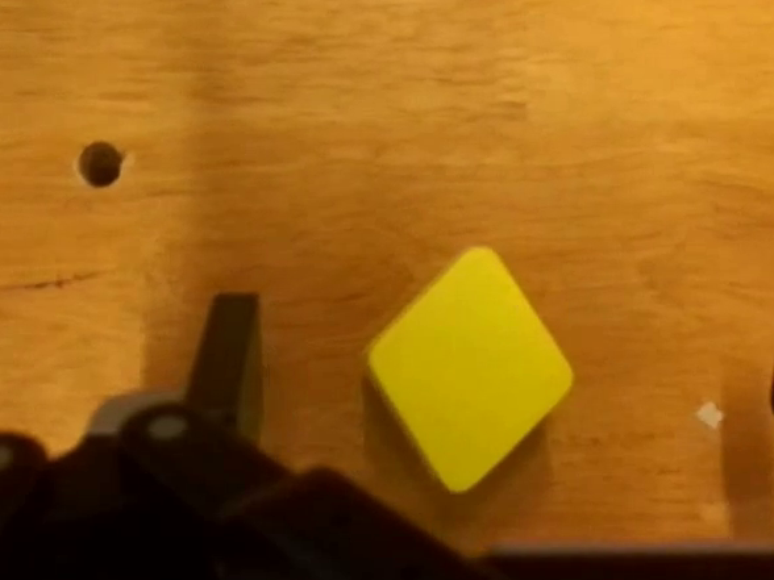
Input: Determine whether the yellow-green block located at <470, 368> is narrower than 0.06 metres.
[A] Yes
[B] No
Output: A
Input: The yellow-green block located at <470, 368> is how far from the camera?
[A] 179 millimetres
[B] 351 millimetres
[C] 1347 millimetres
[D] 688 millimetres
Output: A
